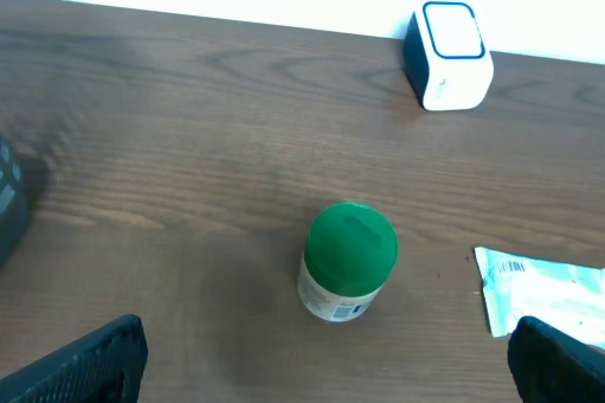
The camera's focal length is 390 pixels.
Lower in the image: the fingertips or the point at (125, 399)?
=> In the image, the point at (125, 399) appears lower than the fingertips.
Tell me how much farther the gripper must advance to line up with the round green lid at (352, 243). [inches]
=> It's 6.3 in.
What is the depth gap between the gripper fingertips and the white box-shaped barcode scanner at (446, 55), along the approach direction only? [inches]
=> Around 16.5 in forward.
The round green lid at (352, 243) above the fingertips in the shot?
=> Yes.
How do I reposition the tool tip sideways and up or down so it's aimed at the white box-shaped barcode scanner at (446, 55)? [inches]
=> Just 5.7 in right and 1.1 in up.
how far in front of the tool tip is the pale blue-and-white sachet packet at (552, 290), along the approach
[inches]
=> 8.0 in.
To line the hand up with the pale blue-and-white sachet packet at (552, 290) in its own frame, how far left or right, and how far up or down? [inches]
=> Move the gripper 8.1 in right and 6.0 in down.
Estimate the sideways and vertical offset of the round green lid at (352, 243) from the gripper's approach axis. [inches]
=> The sideways and vertical offset from the gripper's axis to the round green lid at (352, 243) is 0.8 in right and 2.9 in down.
